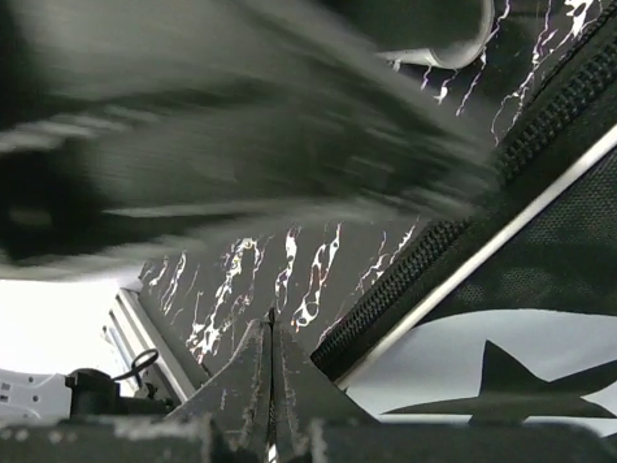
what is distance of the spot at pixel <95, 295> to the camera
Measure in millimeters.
803 mm.

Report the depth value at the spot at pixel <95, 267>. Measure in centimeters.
9 cm.

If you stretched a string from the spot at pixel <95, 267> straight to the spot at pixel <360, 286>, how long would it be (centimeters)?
35 cm.

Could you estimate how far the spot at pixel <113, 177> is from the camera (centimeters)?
8 cm.

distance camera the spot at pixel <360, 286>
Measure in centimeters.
43 cm.

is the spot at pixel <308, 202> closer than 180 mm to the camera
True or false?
True.

